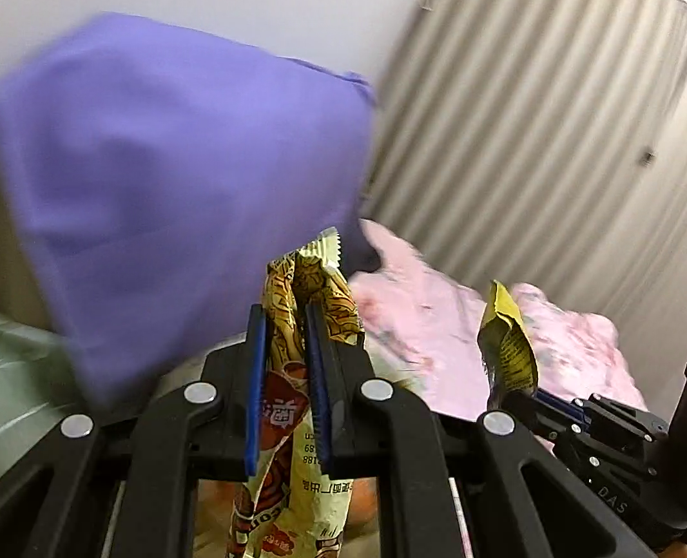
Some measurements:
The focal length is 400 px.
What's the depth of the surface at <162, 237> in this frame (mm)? 270mm
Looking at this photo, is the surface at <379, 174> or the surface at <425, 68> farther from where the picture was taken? the surface at <379, 174>
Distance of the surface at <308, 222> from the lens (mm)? 607mm
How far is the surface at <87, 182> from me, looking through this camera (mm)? 211mm
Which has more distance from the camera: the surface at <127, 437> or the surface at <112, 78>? the surface at <112, 78>
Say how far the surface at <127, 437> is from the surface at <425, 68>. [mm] 2031mm
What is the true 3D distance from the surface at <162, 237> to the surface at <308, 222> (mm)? 351mm
